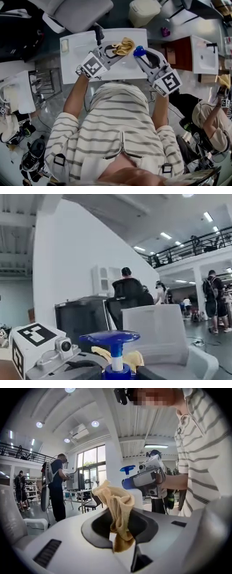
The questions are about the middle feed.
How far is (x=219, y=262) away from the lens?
4.404 m

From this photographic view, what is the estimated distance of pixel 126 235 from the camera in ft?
24.158

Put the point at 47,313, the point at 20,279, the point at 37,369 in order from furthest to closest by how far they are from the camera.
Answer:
1. the point at 20,279
2. the point at 47,313
3. the point at 37,369

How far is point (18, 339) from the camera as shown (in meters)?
0.163

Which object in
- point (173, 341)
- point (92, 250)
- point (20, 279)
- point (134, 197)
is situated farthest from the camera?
point (134, 197)

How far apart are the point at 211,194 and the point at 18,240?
23.002 feet

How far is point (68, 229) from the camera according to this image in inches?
109.80

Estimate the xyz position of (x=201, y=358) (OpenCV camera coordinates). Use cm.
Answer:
(48.5, 39.0, 60.2)

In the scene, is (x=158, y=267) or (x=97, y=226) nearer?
(x=97, y=226)

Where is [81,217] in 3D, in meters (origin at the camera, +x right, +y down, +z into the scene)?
(-0.848, -1.721, 3.090)

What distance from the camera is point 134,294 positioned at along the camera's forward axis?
109.6 centimetres

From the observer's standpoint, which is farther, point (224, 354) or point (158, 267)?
point (158, 267)

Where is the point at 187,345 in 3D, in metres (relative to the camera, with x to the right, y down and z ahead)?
(0.493, 0.394, 0.785)

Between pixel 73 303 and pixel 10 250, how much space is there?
2.857m

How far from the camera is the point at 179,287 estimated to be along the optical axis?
6.162 meters

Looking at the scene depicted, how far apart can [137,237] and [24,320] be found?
645.5 cm

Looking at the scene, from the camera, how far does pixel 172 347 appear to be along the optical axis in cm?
82.1

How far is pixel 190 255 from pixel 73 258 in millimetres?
5243

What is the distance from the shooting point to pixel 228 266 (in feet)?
15.483

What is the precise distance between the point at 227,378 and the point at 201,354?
1.008 m

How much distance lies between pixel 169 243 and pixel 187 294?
2.936 meters

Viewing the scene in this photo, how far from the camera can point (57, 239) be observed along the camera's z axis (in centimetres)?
257.2
